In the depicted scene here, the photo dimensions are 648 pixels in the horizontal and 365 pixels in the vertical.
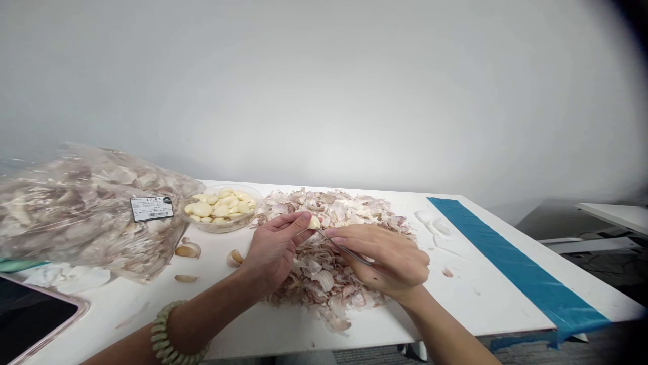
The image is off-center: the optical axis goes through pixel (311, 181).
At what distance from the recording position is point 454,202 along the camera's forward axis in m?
0.53

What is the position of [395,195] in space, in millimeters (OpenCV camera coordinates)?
(274, 59, 521)

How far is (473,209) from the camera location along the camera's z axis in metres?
0.51

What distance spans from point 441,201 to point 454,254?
263 millimetres

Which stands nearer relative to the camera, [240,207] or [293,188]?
[240,207]

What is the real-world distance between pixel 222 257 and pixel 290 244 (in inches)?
5.60

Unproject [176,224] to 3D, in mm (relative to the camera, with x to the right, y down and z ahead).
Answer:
(-221, 93, 262)

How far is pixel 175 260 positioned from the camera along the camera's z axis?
0.25m

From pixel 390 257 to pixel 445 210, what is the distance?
49.8 centimetres

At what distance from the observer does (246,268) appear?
0.16 meters

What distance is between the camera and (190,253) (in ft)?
0.83

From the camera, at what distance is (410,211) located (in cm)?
44.7

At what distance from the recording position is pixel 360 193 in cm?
49.9

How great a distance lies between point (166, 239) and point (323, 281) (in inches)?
9.69

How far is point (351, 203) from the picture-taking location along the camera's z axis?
0.33m

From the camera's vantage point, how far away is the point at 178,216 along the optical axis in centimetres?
26.1

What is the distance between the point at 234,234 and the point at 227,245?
27 millimetres

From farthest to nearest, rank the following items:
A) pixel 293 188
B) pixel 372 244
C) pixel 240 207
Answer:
pixel 293 188 → pixel 240 207 → pixel 372 244

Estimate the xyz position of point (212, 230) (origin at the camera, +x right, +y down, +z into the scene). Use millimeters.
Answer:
(-178, 115, 287)

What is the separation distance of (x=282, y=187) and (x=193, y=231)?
0.24 m

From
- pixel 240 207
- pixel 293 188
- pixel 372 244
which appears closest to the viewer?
pixel 372 244
